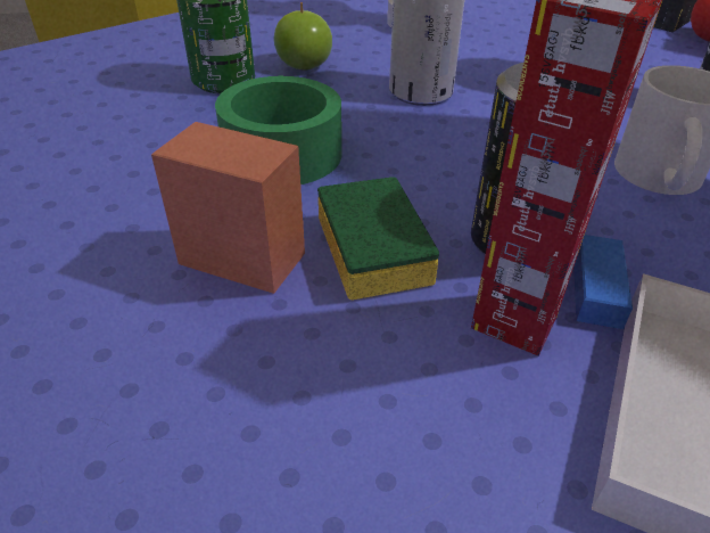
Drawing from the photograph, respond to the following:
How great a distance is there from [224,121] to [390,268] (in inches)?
7.33

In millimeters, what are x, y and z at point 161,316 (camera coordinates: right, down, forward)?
(-117, 30, 364)

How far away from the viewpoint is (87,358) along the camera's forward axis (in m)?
0.340

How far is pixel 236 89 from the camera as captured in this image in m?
0.492

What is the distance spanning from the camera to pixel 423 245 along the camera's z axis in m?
0.371

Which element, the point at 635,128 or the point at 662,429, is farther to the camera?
the point at 635,128

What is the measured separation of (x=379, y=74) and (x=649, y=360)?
1.393 feet

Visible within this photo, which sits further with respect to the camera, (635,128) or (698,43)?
(698,43)

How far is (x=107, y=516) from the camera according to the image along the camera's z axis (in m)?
0.271

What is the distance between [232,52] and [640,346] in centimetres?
44.0

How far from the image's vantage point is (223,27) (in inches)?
21.54

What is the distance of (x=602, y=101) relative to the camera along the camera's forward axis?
0.238m

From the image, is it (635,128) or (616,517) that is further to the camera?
(635,128)

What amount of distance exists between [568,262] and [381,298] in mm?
126

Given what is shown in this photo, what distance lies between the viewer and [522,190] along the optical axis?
282mm

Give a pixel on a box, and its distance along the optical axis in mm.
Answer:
(232, 204), 343 mm

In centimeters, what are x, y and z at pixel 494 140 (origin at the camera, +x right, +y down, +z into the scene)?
(8.6, -7.7, 35.6)

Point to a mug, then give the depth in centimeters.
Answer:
(671, 125), 43.6 centimeters

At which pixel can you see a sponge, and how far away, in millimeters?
(377, 238), 376 millimeters

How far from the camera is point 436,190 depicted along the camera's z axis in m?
0.469
